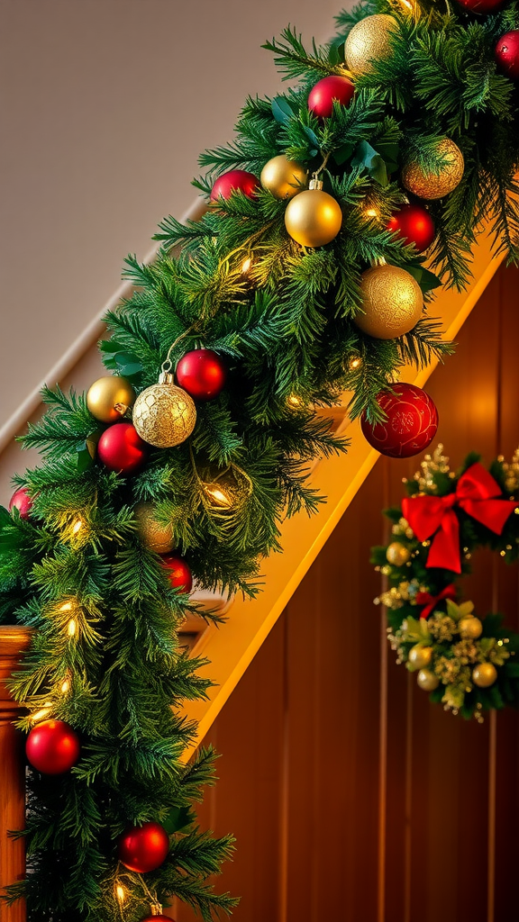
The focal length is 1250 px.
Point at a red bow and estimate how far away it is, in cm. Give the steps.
Pixel: (447, 519)
Edges: (418, 540), (498, 486)
Span in the image = sqrt((498 - 418)**2 + (540 - 486)**2) = 97 px
Physical span ~ 15.7 cm
Distance = focal length * physical span / span in the image = 1250 * 15.7 / 97 = 202.3 cm
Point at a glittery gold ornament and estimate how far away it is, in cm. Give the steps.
Pixel: (164, 413)
Edges: (164, 372), (164, 447)
Span in the image = 447 - 372 = 75 px
Physical span ~ 7.8 cm
Distance = focal length * physical span / span in the image = 1250 * 7.8 / 75 = 130.0 cm
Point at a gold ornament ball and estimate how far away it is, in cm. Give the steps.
Pixel: (389, 302)
Edges: (385, 338), (393, 266)
Span in the image = sqrt((393 - 385)**2 + (338 - 266)**2) = 72 px
Physical span ~ 7.7 cm
Distance = focal length * physical span / span in the image = 1250 * 7.7 / 72 = 133.7 cm
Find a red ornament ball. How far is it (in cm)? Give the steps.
Pixel: (403, 422)
Edges: (380, 453), (423, 391)
Span in the image = sqrt((423 - 380)**2 + (453 - 391)**2) = 75 px
Physical span ~ 8.2 cm
Distance = focal length * physical span / span in the image = 1250 * 8.2 / 75 = 136.7 cm
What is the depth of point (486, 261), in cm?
199.9
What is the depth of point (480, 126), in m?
1.46
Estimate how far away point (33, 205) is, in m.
2.37
